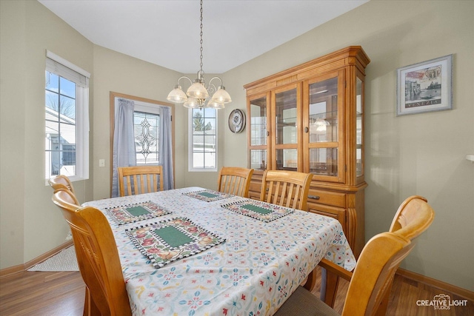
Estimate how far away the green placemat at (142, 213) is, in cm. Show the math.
Edge pixels: (109, 218), (164, 207)
Physical span ≈ 34.3 cm
Span in pixels = √((164 - 109)² + (218 - 207)²) = 56 px
Focal length ≈ 200 px
Distance from the camera = focal length · physical span / span in pixels = 200 · 34.3 / 56 = 122.5 cm
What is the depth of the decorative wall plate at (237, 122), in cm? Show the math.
Edge pixels: (236, 108), (236, 133)
Physical span ≈ 41.8 cm
Span in pixels = 133 - 108 = 25 px
Distance from the camera = focal length · physical span / span in pixels = 200 · 41.8 / 25 = 334.4 cm
